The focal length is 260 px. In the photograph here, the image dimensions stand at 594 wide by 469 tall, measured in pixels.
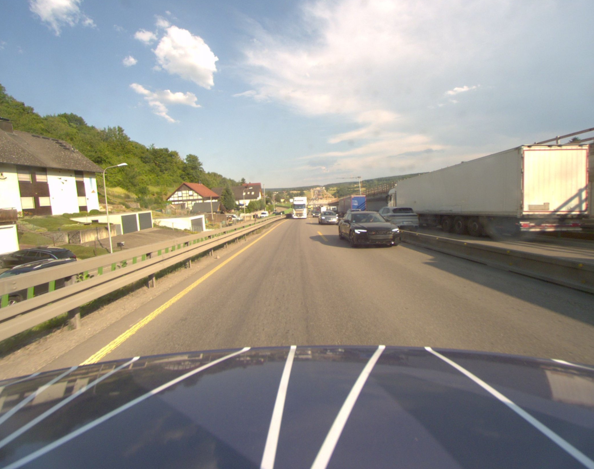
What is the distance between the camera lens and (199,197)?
6504cm

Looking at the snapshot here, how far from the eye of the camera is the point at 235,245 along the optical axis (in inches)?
537

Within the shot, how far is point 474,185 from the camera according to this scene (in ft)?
43.4

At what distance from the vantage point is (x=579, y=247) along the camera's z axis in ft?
34.8

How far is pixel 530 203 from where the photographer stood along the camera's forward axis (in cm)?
988

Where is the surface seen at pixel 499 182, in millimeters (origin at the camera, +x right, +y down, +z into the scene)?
(9007, -2337, 11621)

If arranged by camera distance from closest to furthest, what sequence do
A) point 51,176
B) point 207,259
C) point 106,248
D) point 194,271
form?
point 194,271, point 207,259, point 106,248, point 51,176

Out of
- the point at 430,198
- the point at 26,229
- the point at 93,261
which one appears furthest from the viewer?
the point at 26,229

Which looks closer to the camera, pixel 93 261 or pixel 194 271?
pixel 194 271

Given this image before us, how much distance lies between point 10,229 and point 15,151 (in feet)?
44.9

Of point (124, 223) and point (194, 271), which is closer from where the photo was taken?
point (194, 271)

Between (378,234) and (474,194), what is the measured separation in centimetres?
624

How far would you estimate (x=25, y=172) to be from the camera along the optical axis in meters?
27.0

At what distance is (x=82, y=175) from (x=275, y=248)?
36113 mm

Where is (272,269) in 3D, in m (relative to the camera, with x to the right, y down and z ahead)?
(-0.71, 0.99, 7.50)

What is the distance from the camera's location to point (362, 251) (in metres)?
10.3

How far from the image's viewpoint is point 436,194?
16.9m

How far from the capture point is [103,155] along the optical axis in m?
62.9

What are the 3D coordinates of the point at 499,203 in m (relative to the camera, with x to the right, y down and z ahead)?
(9.01, -1.40, 11.67)

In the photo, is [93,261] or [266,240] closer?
[266,240]

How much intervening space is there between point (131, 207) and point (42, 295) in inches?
1764

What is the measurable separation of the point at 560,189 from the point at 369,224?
283 inches

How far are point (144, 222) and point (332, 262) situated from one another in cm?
3243
